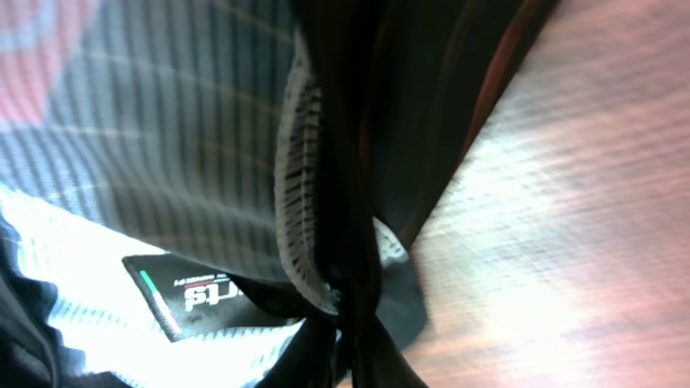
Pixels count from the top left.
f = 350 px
**Question:** What depth would a depth sensor at the camera report for the point at (505, 152)?
**Answer:** ~3.3in.

**Question:** So how far is the point at (111, 286) from the point at (76, 225)?
**Answer:** ~1.1in.

**Question:** How far away does the point at (76, 225) sit from the point where this was shot?
**Answer:** ~4.2in.

**Question:** Out of the point at (429, 202) and the point at (111, 286), which one is the farther away?
**Answer:** The point at (111, 286).

**Question:** Compute the depth of the point at (684, 137) in camera coordinates.
**Answer:** ~2.9in.

**Question:** At what distance from the camera does the point at (84, 46) appear?
**Answer:** ~3.0in.

